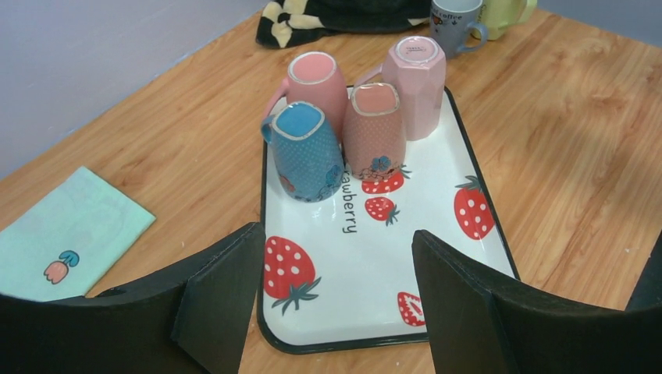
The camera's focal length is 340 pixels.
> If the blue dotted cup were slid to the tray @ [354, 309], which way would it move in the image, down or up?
down
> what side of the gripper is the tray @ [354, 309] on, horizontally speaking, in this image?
right
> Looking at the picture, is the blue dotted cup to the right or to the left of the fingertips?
left
